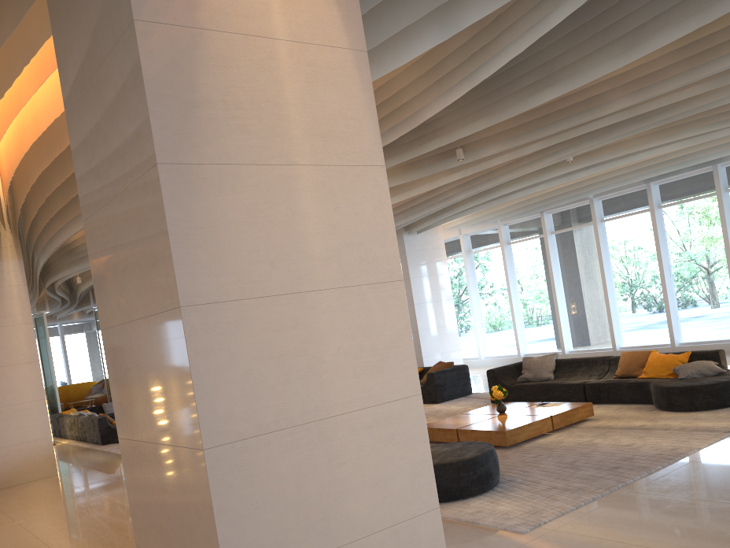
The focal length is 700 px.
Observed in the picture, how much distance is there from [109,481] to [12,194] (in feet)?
14.1

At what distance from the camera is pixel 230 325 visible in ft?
10.4

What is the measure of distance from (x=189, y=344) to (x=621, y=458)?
4837mm

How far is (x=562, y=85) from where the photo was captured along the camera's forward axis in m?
6.61

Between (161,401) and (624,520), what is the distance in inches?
131

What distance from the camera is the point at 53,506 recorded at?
8813mm

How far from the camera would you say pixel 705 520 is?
14.7 ft

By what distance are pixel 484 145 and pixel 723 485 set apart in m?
4.95

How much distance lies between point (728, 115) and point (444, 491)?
262 inches

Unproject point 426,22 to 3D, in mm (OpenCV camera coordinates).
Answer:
(436, -1754, 4995)

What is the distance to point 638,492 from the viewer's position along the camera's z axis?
533cm

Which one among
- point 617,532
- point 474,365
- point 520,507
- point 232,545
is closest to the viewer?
point 232,545

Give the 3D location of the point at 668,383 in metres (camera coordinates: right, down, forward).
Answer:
(3.76, 1.34, 8.39)

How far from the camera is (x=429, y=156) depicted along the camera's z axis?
917 cm

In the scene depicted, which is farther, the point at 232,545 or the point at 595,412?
the point at 595,412

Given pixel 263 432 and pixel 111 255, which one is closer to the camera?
pixel 263 432

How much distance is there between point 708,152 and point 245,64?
10.7m

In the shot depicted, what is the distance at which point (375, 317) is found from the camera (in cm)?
364

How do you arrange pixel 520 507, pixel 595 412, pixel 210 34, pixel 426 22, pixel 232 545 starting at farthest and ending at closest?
pixel 595 412 > pixel 520 507 > pixel 426 22 > pixel 210 34 > pixel 232 545

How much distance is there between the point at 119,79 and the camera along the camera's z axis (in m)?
3.36

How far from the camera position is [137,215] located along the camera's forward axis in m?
3.36

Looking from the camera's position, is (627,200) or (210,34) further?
(627,200)

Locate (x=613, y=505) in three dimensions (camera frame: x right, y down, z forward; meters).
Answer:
(1.90, 1.76, 5.13)
